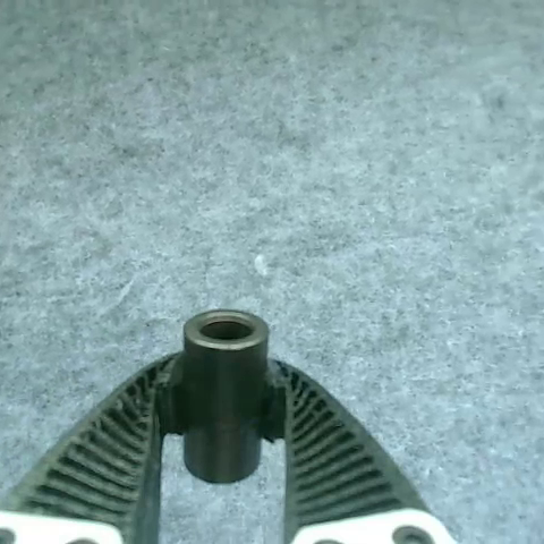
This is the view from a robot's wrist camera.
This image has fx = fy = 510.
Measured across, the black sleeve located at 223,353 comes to 0.7in.
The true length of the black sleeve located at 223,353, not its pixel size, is 1.5in.
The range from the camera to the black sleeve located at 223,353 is 4.1in.
